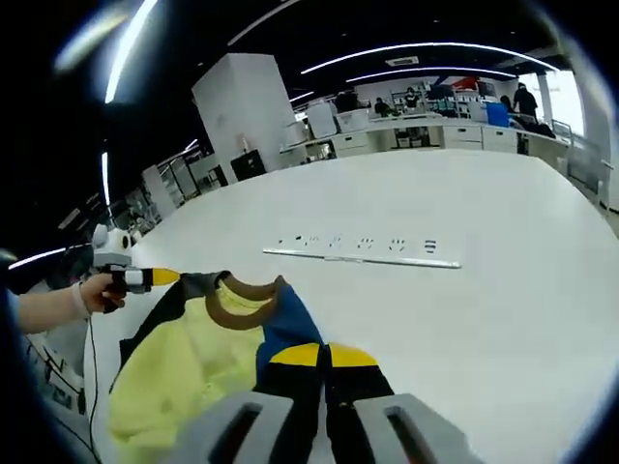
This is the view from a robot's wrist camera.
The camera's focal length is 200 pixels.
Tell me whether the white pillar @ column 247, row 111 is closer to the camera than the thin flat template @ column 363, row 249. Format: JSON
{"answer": false}

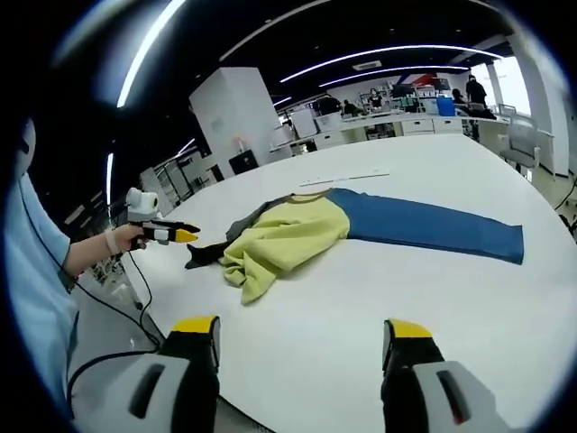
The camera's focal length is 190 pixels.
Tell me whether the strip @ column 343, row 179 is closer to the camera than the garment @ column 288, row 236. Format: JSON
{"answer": false}

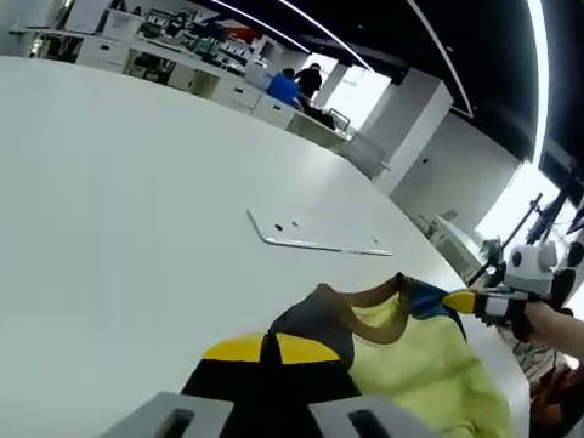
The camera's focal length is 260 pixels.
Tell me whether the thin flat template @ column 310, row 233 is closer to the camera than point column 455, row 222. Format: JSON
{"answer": true}

